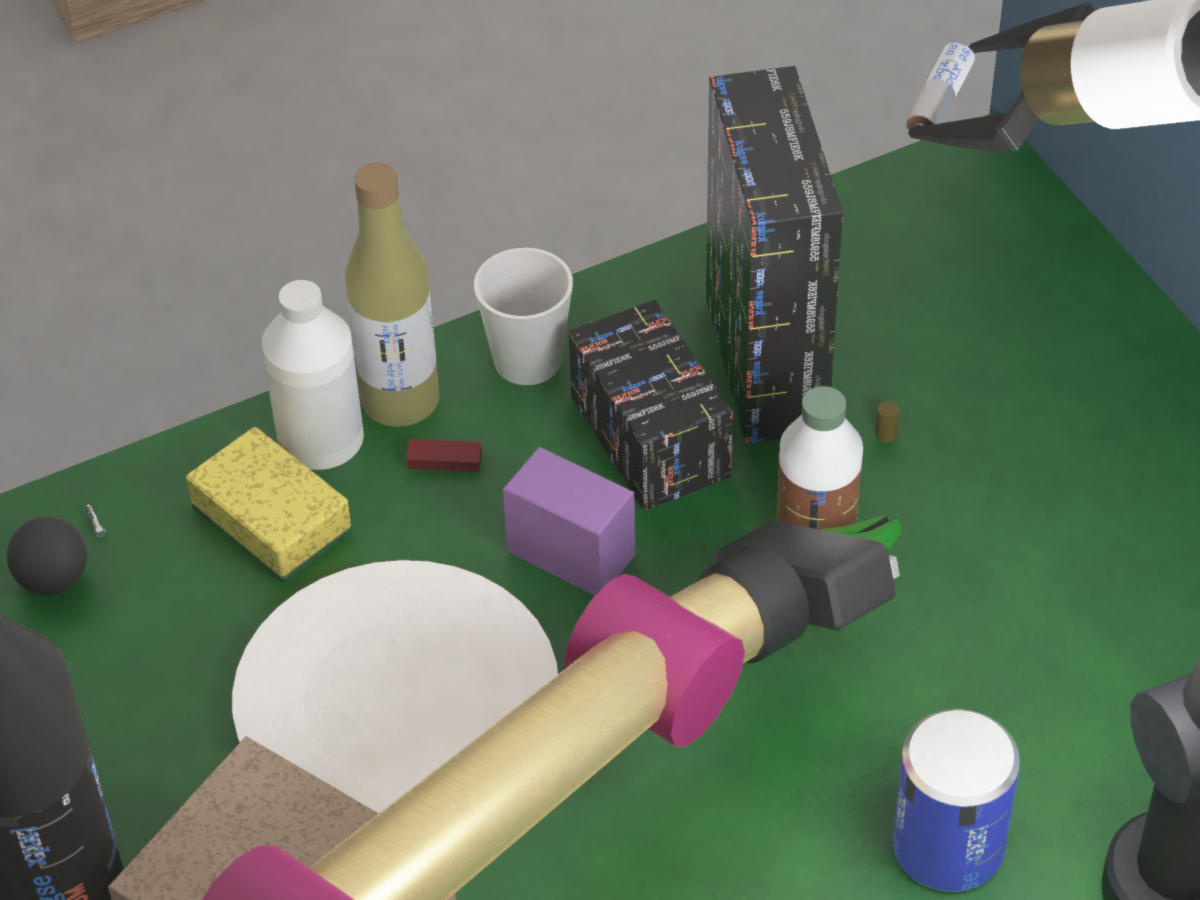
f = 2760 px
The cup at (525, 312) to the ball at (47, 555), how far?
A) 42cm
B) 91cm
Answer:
A) 42cm
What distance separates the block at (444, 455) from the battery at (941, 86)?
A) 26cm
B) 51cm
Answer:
B) 51cm
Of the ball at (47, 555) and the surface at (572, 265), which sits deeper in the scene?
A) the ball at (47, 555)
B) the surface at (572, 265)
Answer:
B) the surface at (572, 265)
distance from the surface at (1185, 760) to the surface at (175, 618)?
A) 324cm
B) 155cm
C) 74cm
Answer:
C) 74cm
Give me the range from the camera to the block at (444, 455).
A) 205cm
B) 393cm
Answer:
A) 205cm
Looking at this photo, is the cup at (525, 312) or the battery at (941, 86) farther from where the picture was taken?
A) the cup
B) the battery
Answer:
A) the cup
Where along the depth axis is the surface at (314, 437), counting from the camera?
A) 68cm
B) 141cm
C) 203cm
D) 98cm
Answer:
C) 203cm
